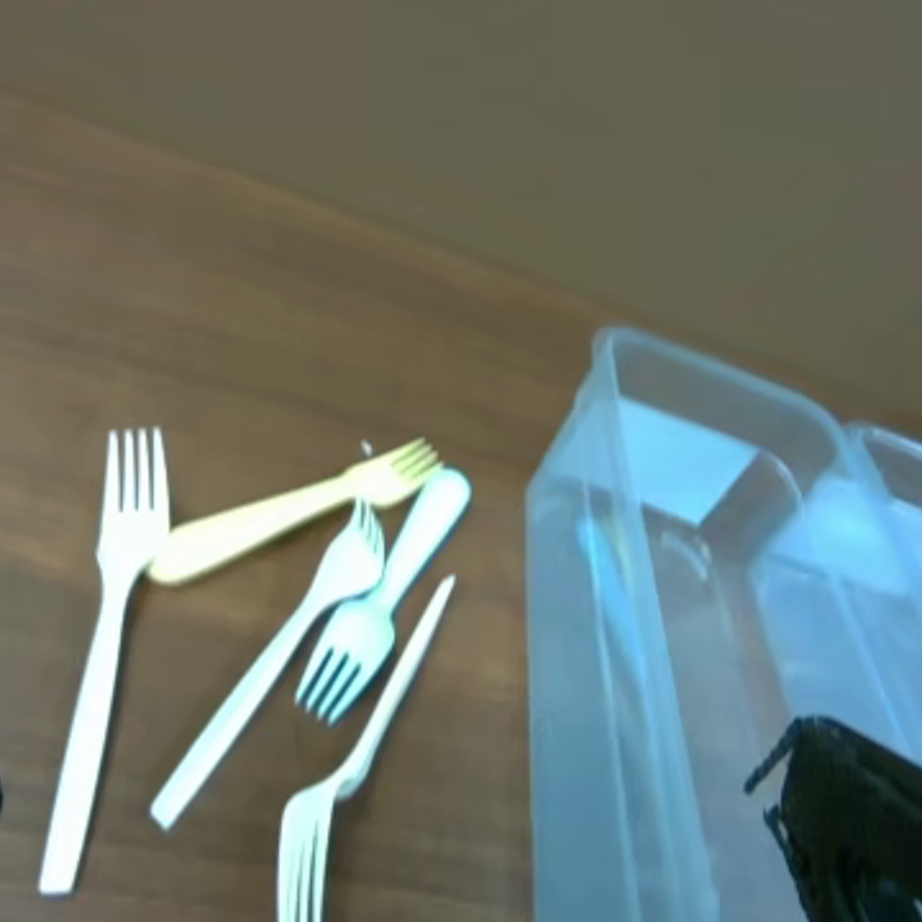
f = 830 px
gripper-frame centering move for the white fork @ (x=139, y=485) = 10 cm left, 9 cm down
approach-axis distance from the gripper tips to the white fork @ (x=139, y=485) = 23 cm
